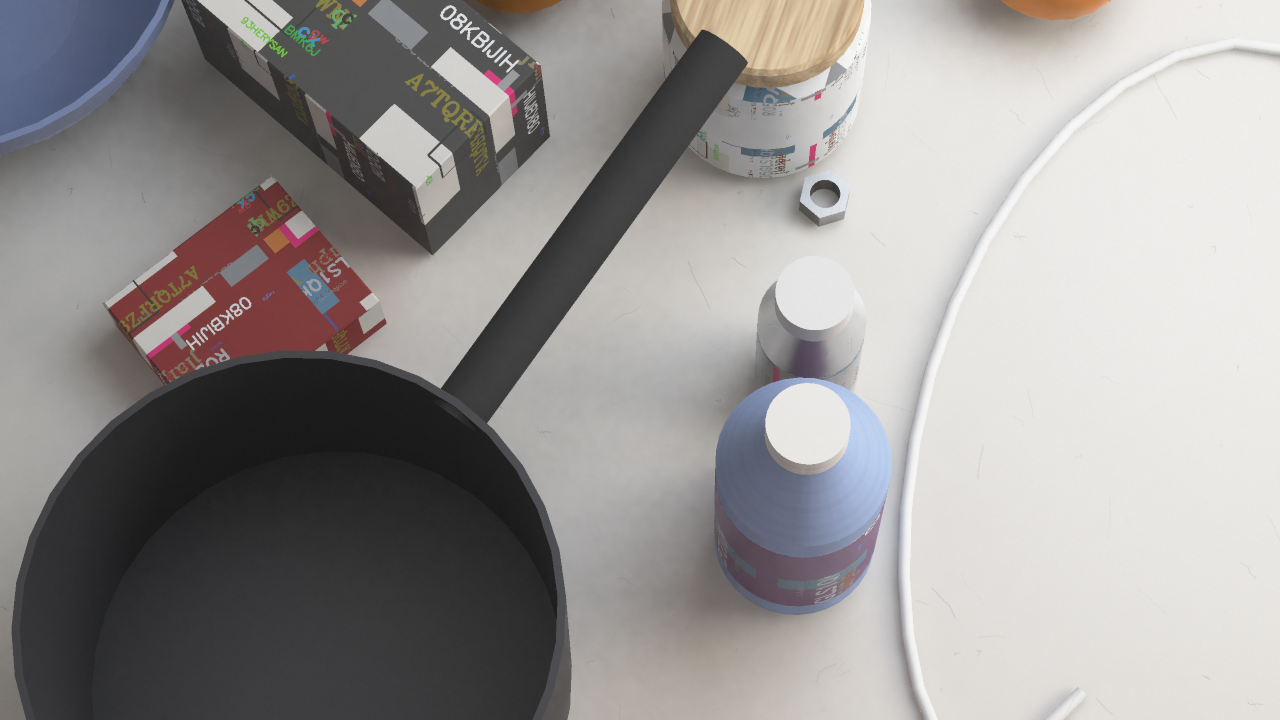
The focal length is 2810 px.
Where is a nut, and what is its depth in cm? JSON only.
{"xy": [829, 184], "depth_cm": 117.6}
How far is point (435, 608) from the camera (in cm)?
112.4
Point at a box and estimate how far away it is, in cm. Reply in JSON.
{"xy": [246, 291], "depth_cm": 114.2}
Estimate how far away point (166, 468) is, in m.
1.097
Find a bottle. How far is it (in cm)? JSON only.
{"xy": [799, 494], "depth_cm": 100.7}
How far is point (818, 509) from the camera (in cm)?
101.2
